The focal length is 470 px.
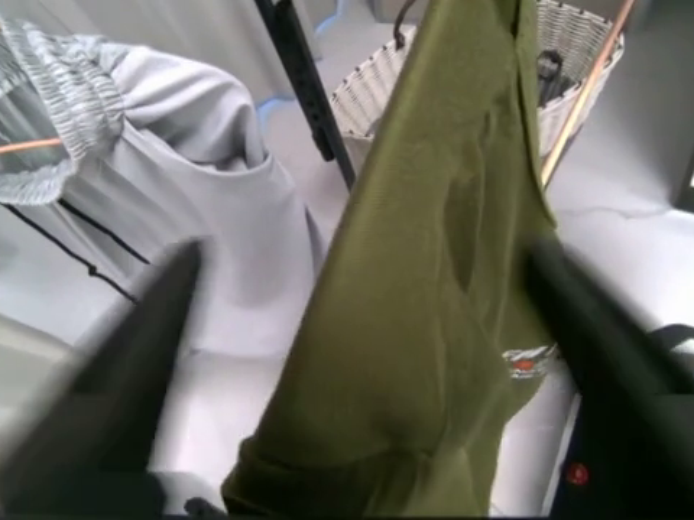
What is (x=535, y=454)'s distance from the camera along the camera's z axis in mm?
754

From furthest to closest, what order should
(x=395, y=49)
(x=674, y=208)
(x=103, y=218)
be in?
(x=674, y=208) > (x=395, y=49) > (x=103, y=218)

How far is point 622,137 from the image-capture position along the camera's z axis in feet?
4.080

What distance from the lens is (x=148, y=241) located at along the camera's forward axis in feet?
1.362

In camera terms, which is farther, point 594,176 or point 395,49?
point 594,176

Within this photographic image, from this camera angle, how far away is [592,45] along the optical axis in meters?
0.885

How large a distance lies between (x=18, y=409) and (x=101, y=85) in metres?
1.143

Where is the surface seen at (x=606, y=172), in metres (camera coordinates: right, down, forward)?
(0.654, -0.221, 1.213)

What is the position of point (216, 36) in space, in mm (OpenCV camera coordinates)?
(-367, -626, 1296)

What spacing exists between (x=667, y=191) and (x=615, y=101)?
306mm

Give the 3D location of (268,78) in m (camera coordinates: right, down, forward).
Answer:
(-0.259, -0.594, 1.527)

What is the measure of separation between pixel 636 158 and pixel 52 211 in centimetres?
129.5

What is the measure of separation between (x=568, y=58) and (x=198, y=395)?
1.143 m

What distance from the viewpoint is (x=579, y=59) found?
0.924m

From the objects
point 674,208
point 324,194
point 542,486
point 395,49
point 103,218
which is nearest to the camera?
point 103,218

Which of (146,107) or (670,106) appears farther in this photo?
(670,106)

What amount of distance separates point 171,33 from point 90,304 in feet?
2.913

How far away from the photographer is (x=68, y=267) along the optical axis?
0.455m

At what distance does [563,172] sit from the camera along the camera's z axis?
123.4 centimetres

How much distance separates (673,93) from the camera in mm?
1261

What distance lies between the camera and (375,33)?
65.14 inches

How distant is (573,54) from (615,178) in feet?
1.333

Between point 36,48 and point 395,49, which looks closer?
point 36,48
